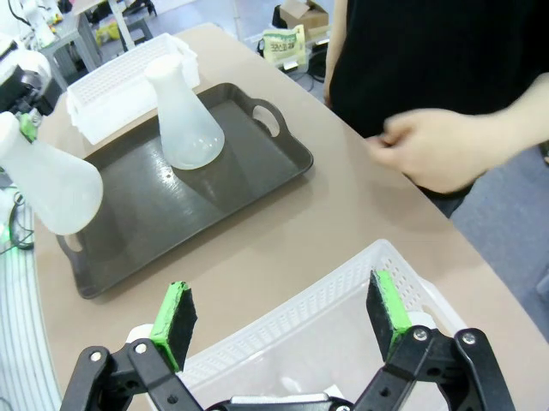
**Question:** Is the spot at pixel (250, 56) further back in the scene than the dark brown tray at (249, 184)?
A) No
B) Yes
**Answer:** B) Yes

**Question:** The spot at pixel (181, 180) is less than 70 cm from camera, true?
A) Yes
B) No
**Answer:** A) Yes

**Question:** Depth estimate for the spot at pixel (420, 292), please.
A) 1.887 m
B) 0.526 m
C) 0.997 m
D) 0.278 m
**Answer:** D) 0.278 m

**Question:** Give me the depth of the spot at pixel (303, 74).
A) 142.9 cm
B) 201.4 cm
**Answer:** B) 201.4 cm

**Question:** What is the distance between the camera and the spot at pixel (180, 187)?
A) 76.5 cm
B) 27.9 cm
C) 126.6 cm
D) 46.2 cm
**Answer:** D) 46.2 cm

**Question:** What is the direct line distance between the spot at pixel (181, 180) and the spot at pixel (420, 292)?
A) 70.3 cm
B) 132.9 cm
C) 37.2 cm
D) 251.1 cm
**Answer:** C) 37.2 cm

